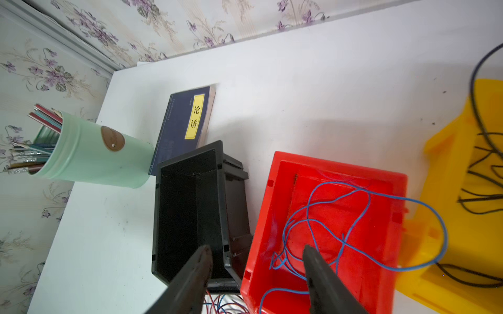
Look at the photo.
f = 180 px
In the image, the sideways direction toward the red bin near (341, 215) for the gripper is right.
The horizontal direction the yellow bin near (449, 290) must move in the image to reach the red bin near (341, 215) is left.
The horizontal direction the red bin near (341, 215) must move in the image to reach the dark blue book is left.
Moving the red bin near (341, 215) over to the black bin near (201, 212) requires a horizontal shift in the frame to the left.
